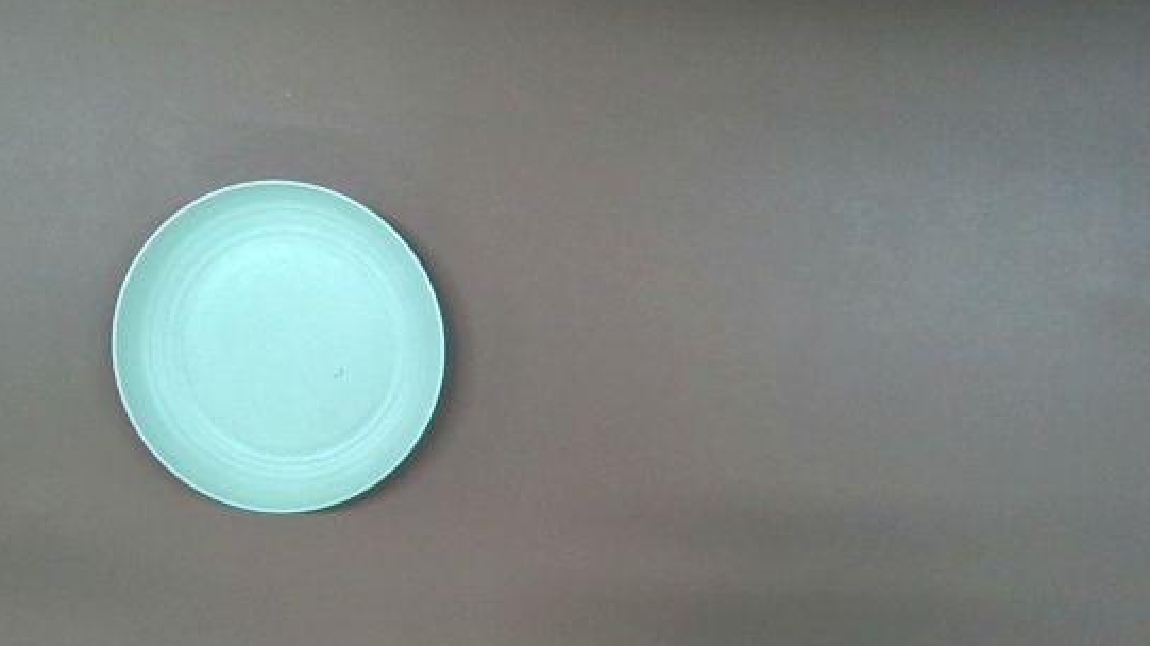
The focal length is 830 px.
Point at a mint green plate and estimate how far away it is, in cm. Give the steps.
Location: (279, 338)
Edges: (113, 346), (443, 346)
Apparent size = 443 − 113 = 330 px
Real size ≈ 22.4 cm
Distance = focal length × real size ÷ apparent size = 830 × 22.4 ÷ 330 = 56.3 cm
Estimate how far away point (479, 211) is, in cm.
57.3
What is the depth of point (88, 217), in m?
0.575
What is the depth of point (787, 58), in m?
0.562
